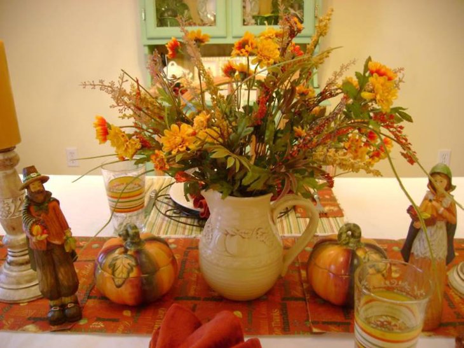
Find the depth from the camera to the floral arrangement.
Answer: 101.8 cm
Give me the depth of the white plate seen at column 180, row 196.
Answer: 151.4 cm
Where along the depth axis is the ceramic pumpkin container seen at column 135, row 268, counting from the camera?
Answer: 108.1 cm
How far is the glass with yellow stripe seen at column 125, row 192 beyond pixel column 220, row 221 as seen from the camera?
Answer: 26.2 cm
